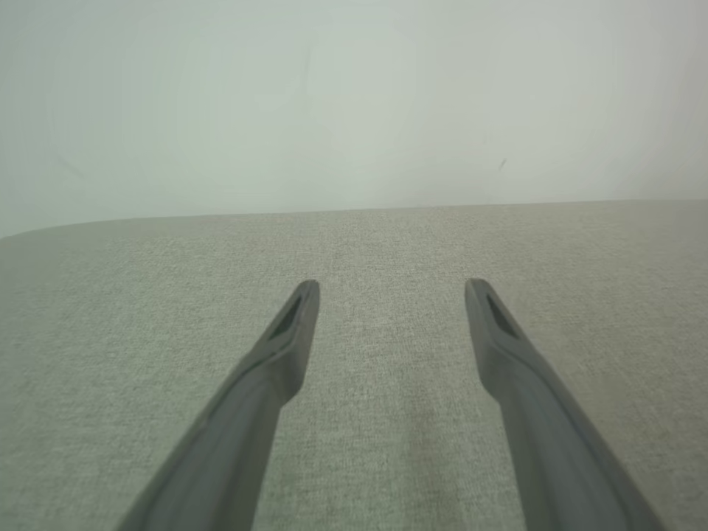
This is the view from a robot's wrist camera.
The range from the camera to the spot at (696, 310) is 202 millimeters.
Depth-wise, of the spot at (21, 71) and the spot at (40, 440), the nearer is the spot at (40, 440).
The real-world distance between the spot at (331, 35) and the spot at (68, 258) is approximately 362 millimeters.
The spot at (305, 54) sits 445 millimeters from the camera.
